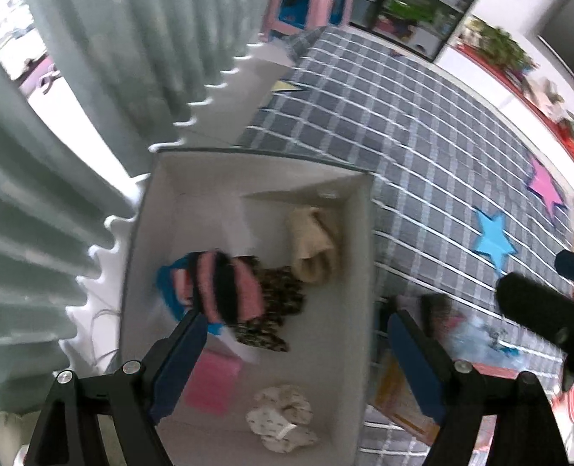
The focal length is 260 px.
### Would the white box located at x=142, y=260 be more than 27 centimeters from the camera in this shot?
no

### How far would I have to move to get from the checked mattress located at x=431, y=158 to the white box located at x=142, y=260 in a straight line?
40.6 centimeters

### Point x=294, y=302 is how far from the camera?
24.6 centimeters

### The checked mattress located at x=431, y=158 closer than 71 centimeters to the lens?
yes

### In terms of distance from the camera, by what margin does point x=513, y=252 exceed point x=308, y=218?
8.5 centimeters

